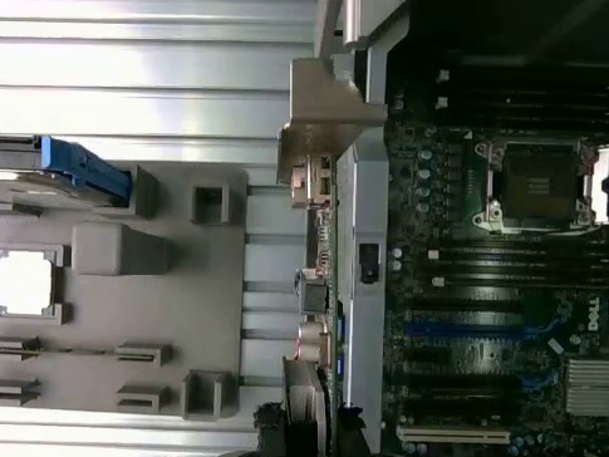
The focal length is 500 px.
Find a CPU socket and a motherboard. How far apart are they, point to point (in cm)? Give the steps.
CPU socket: at (538, 177), depth ≈ 38.6 cm
Motherboard: at (535, 274), depth ≈ 38.9 cm
Offset across the image ≈ 7.6 cm
Depth offset = 38.9 - 38.6 = 0.3 cm
Straight-line distance = √(offset across the image² + depth offset²) = √(7.6² + 0.3²) = 7.6 cm
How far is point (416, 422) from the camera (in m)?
0.39
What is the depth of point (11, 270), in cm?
39.2
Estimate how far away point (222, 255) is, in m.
0.41
